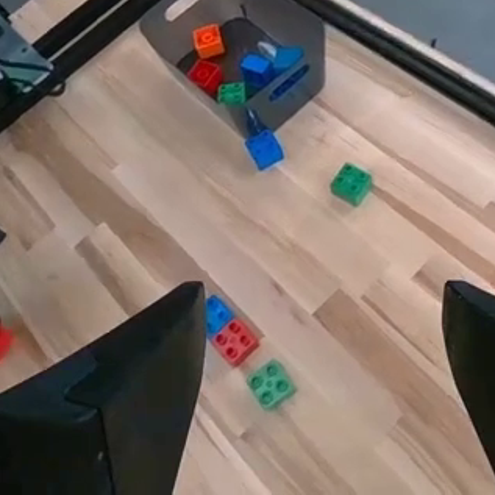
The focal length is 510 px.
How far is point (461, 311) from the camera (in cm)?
9.5
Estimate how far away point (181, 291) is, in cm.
10.1
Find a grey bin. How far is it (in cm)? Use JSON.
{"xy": [256, 16], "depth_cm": 64.2}
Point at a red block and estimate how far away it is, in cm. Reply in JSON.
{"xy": [235, 341], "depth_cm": 47.3}
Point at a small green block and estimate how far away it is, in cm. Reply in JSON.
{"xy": [269, 383], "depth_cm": 44.7}
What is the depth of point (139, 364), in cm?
6.9
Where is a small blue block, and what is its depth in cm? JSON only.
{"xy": [266, 152], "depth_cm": 54.7}
